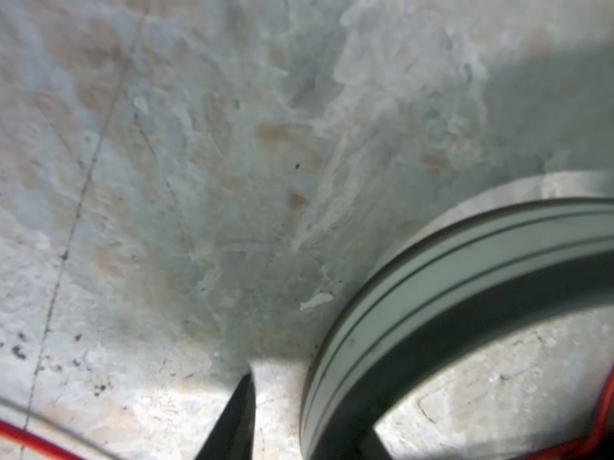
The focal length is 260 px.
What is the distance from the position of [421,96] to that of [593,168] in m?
0.062

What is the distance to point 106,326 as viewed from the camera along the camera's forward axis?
77 mm

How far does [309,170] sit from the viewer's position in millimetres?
71

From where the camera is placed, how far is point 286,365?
9.3 centimetres

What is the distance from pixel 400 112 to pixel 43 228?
3.92 inches

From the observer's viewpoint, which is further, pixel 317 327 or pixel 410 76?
pixel 317 327

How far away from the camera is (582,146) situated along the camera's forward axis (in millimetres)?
83

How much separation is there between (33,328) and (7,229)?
30 mm

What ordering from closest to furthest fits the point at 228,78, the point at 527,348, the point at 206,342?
1. the point at 228,78
2. the point at 206,342
3. the point at 527,348

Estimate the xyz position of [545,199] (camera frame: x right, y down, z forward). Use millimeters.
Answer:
(75, -9, 87)

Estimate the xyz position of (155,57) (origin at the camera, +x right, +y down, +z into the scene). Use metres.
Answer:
(-0.035, -0.037, 0.057)

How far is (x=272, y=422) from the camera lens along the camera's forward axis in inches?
4.00

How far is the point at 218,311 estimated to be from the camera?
8.1 cm

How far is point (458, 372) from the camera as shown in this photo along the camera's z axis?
0.108 metres

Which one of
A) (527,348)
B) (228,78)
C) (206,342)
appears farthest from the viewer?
(527,348)

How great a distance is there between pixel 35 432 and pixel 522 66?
0.190 m

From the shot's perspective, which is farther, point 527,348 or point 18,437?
point 527,348

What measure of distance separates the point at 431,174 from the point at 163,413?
0.121 m

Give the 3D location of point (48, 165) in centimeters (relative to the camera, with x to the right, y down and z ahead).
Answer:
(-6.4, -1.5, 6.0)

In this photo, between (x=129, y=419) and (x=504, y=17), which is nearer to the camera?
(x=504, y=17)

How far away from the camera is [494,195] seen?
0.084 metres

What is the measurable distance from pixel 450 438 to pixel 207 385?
11.4cm

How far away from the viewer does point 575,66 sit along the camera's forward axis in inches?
2.92
